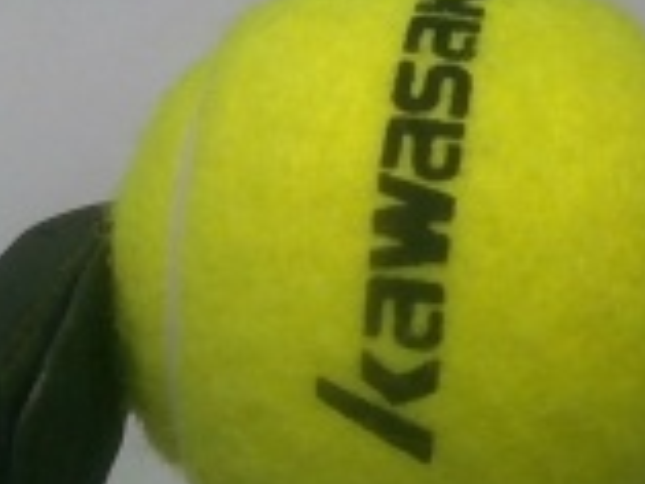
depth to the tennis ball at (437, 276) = 2 inches
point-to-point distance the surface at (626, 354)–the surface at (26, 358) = 2 inches
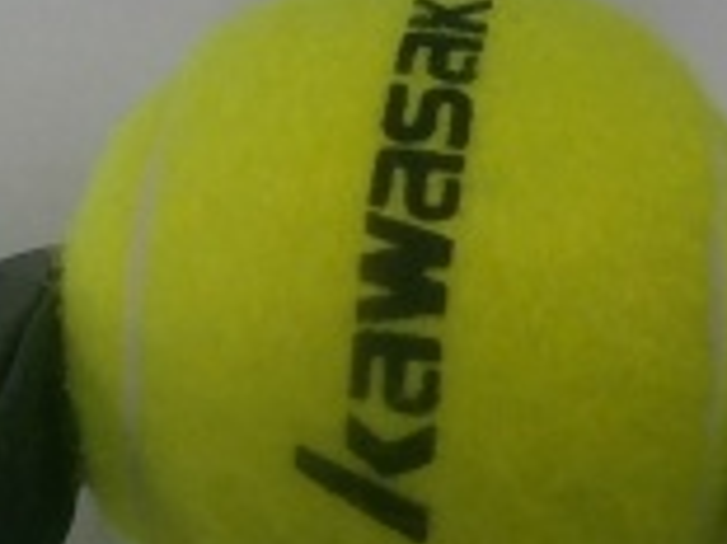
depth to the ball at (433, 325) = 2 inches
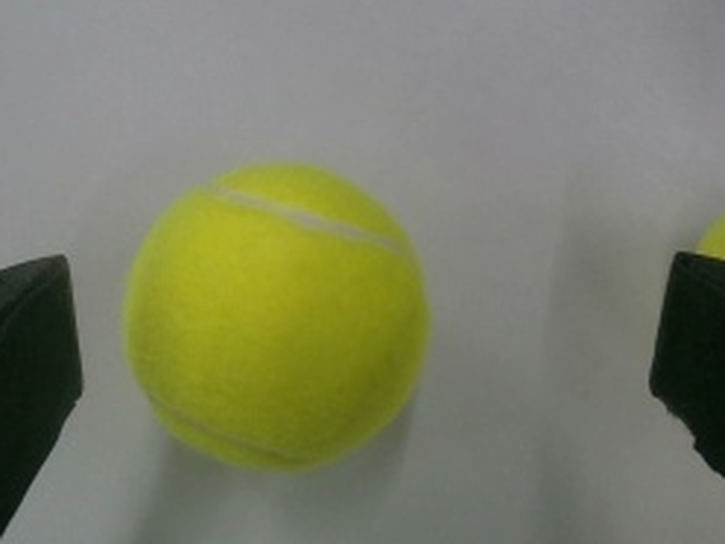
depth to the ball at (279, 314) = 4 inches
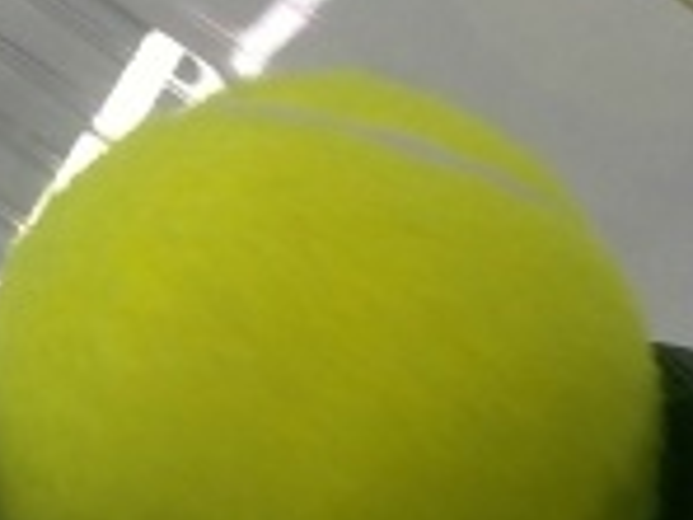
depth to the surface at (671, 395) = 4 inches
